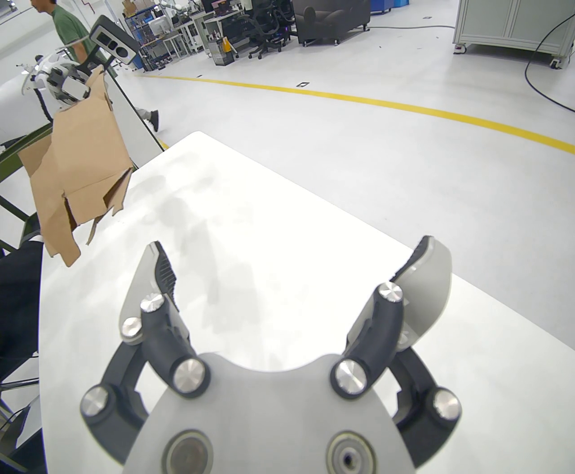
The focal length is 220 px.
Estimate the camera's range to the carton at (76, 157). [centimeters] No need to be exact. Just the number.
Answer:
22
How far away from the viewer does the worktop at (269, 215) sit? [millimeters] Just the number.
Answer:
412
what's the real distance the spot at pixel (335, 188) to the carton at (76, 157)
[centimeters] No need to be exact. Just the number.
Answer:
119
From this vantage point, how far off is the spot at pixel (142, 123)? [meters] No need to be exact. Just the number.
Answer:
1.20
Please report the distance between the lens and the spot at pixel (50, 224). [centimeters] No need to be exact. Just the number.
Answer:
23
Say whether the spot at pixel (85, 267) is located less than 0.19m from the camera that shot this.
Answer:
Nope.
